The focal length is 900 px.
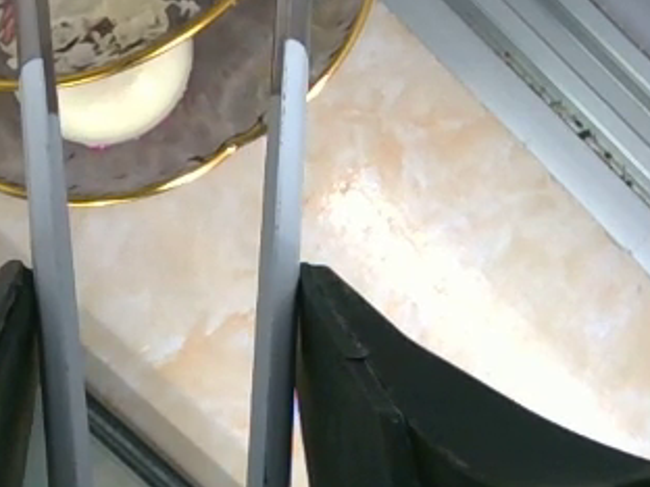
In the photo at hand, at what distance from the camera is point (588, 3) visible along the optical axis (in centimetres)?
40.3

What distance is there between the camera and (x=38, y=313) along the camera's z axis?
0.428 ft

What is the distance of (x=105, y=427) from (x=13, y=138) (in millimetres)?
113

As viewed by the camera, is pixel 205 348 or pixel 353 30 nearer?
pixel 353 30

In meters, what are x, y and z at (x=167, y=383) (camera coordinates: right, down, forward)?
(-0.062, 0.054, 0.350)

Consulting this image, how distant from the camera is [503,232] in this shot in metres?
0.362

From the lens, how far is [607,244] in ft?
1.199

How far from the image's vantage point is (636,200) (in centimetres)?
37.8

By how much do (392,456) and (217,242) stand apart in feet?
0.889

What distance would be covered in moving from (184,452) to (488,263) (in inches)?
5.42

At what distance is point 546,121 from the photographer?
1.226 ft

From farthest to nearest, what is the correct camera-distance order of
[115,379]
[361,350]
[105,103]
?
1. [115,379]
2. [105,103]
3. [361,350]

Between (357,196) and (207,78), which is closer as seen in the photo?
(207,78)

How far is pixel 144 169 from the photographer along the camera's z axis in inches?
12.61

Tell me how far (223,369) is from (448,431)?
27.4 centimetres

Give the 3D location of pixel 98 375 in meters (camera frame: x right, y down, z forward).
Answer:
(-0.088, 0.051, 0.348)

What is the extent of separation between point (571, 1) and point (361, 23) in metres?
0.127

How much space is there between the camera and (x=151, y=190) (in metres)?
0.313

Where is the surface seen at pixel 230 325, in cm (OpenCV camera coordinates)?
(-3.8, 3.1, 35.2)

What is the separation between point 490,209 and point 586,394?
0.256ft

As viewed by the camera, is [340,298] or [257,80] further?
[257,80]

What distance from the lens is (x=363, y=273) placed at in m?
0.357

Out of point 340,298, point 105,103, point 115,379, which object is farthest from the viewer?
point 115,379
